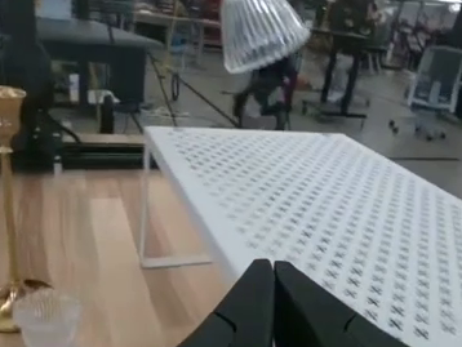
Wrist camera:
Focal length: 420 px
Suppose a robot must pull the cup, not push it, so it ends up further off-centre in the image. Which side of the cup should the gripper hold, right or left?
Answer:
Left.
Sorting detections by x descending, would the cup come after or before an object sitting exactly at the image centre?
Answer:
After.
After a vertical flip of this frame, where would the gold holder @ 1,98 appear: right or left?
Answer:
Left.
